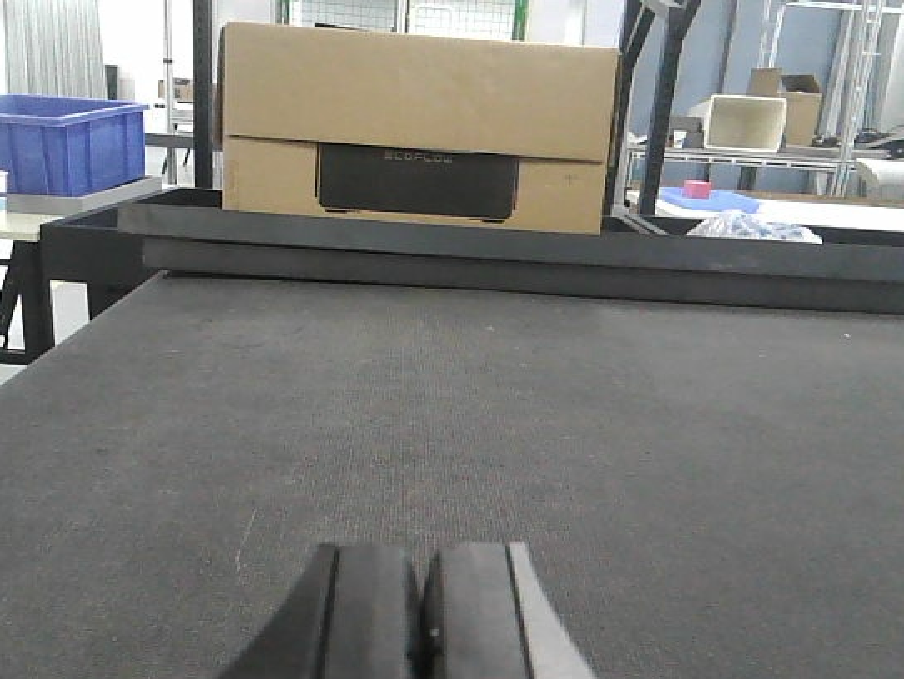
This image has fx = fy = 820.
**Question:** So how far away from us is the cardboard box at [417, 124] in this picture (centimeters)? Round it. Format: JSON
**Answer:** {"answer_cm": 94}

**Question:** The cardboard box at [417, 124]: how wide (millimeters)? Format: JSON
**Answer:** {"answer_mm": 208}

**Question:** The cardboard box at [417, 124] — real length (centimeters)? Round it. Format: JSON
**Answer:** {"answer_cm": 45}

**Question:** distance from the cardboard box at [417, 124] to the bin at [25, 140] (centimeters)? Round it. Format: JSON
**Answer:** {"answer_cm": 84}

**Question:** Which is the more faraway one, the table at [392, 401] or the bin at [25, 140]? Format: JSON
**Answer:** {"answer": "bin"}

